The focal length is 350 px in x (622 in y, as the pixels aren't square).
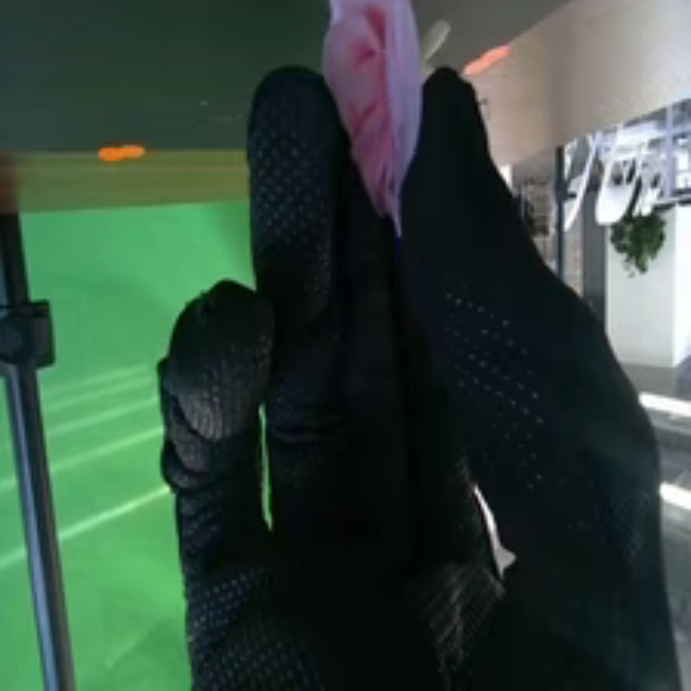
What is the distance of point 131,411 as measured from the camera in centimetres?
101.1

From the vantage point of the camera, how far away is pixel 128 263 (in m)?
0.993

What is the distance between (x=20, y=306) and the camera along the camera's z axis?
10.63 inches

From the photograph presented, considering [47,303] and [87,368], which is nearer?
[47,303]

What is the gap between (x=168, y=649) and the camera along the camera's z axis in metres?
1.093

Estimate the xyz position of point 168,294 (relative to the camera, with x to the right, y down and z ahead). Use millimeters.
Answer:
(-548, -82, 1052)

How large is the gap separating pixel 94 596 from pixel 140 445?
10.26 inches

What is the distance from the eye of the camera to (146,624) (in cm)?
105.7

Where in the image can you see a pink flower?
(374, 94)

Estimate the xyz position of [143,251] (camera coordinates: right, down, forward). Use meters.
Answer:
(-0.601, -0.151, 1.014)

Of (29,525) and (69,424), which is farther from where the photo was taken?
(69,424)

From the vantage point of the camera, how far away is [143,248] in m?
1.014

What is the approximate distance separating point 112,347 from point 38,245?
0.710 feet

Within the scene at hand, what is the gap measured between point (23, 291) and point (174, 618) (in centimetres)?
101.8

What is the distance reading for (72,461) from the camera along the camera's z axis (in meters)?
0.941

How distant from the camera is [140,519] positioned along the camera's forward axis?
103.5cm

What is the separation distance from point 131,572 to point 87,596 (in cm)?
10.5

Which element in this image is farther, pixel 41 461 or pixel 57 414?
pixel 57 414
